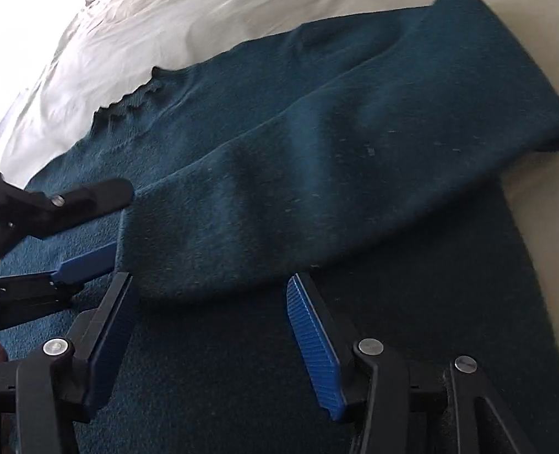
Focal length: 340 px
> Out of the spot at (255, 182) and the spot at (234, 411), which one is the farther away?
A: the spot at (255, 182)
B: the spot at (234, 411)
A
> What is the distance between the spot at (216, 403) and the spot at (210, 29), measured point to point?
A: 16 inches
B: 26 inches
A
> Determine the distance from the spot at (234, 411) to the spot at (398, 285).
4 inches
